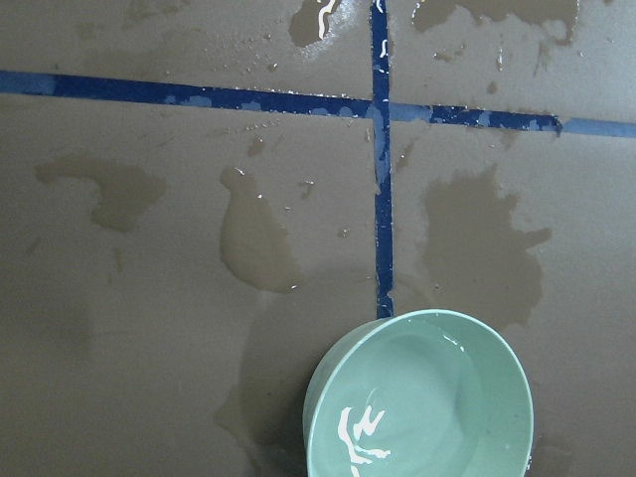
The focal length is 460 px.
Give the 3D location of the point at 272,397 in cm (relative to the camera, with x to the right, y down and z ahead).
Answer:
(-2.3, 7.8, 23.3)

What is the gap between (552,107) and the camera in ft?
0.95

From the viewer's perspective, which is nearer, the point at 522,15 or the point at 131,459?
the point at 131,459

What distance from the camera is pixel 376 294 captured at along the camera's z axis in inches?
9.90

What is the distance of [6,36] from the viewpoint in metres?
0.20

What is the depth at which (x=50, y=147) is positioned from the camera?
20.1 centimetres

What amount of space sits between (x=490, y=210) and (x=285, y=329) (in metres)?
0.14

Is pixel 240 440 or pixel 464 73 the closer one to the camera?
pixel 240 440

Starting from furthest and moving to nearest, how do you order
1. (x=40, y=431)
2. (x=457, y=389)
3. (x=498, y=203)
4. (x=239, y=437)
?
1. (x=498, y=203)
2. (x=457, y=389)
3. (x=239, y=437)
4. (x=40, y=431)

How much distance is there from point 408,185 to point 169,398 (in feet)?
0.54

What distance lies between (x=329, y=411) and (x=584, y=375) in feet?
0.59

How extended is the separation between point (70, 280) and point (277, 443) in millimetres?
127

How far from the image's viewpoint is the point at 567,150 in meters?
0.29

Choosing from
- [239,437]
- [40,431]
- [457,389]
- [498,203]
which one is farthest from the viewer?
[498,203]

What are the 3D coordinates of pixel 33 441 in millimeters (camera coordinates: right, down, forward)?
(-123, 87, 199)

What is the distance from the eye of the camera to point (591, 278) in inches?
11.83

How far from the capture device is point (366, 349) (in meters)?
0.24

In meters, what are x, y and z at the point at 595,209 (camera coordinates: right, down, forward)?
(0.181, -0.021, 0.302)

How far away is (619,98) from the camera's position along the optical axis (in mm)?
309

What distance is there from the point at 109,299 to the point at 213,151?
0.08 m

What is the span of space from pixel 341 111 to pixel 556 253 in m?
0.17

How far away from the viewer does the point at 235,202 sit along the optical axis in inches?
8.93

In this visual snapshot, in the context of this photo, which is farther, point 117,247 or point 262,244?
point 262,244
